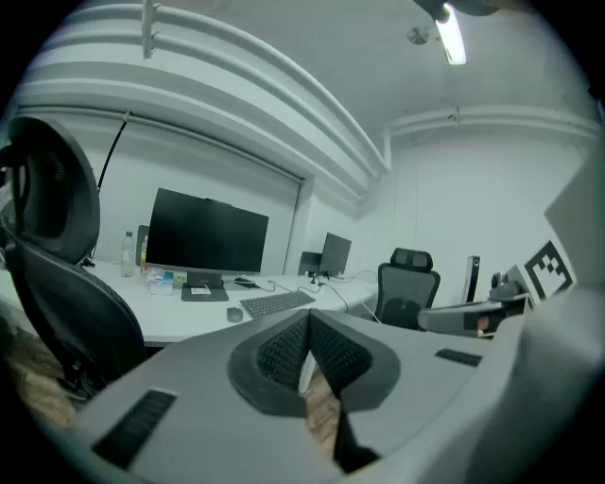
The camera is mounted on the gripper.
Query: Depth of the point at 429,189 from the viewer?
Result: 1.436 metres.
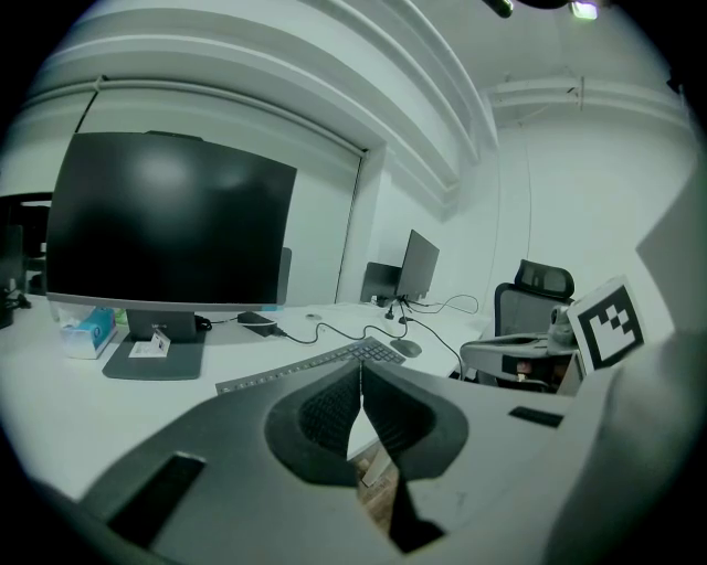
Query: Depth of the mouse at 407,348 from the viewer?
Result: 0.476 metres.
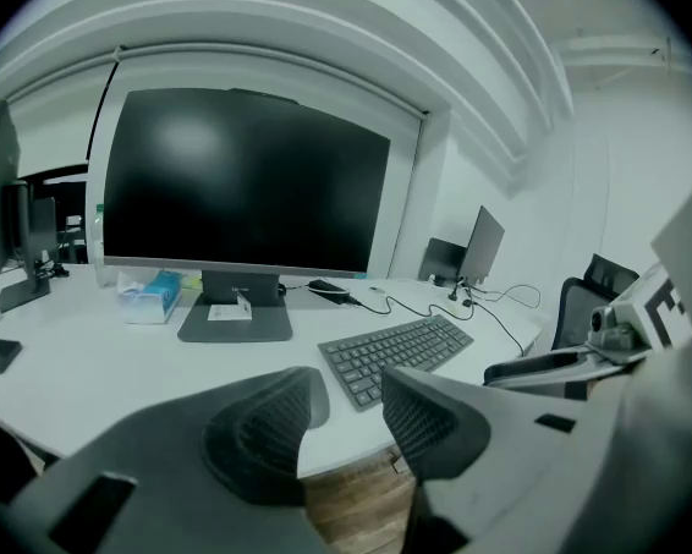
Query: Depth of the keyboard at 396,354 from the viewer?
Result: 0.330 metres.
